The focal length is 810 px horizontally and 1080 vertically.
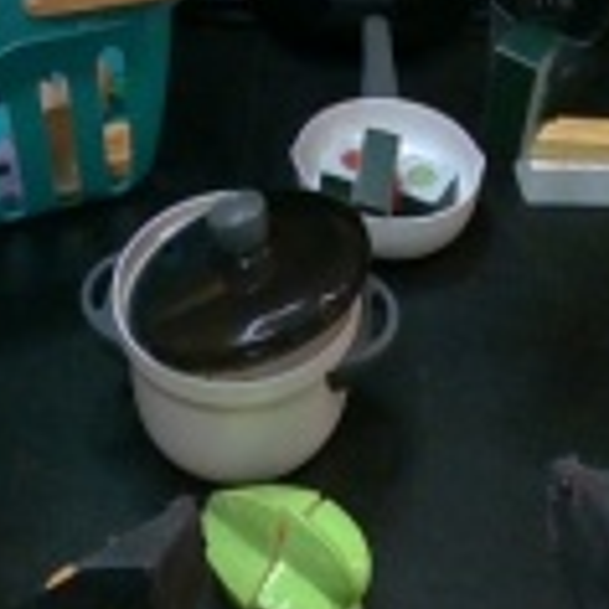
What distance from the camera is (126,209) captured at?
0.556 m

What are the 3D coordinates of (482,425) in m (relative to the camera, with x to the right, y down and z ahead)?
(0.097, 0.049, 0.431)

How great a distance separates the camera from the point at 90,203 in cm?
55.9

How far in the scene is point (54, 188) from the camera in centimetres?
53.6

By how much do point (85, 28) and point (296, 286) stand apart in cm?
19.7

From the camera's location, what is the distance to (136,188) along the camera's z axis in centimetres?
56.6

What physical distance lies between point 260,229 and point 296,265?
0.071 ft

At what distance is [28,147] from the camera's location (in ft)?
1.688

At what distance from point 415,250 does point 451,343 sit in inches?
2.36

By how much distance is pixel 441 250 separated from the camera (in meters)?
0.524

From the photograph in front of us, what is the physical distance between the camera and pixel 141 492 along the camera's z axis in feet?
1.338

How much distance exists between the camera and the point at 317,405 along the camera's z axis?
1.300 ft

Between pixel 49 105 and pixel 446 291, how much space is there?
25.5 centimetres

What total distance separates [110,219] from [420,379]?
228mm

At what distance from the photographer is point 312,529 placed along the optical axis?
0.340 m

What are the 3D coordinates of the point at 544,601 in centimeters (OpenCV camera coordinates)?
(11.1, 10.3, 36.1)

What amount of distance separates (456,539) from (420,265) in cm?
16.7

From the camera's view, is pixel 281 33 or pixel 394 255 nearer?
pixel 394 255

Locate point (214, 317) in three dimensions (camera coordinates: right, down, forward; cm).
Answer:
(-4.1, 0.5, 37.7)
